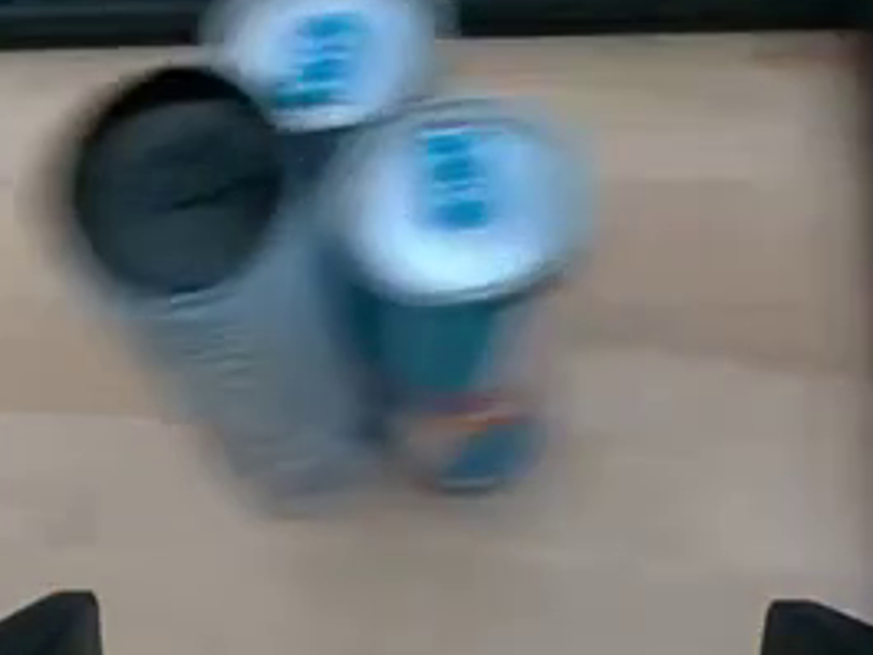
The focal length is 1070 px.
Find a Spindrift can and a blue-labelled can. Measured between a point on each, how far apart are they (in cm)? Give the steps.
Spindrift can: at (192, 241), depth ≈ 21.9 cm
Blue-labelled can: at (456, 185), depth ≈ 23.6 cm
Gap across the image ≈ 5.8 cm
Depth gap = 23.6 - 21.9 = 1.7 cm
Total distance = √(gap across the image² + depth gap²) = √(5.8² + 1.7²) = 6.0 cm
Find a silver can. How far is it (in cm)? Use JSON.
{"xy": [324, 27], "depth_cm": 25.3}
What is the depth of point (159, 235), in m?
0.220
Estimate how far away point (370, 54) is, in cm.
25.1
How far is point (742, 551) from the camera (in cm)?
33.0
